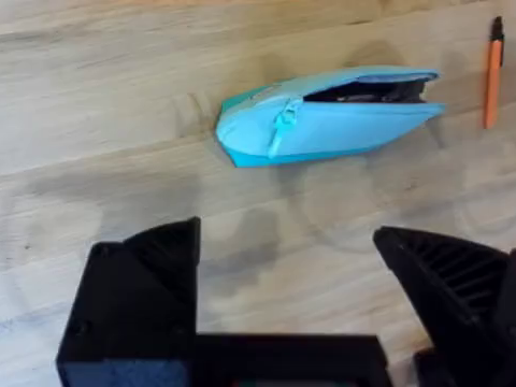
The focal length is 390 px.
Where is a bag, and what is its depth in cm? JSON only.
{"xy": [327, 114], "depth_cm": 35.8}
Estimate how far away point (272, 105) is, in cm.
35.6
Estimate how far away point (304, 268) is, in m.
0.453
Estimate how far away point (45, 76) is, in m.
0.399
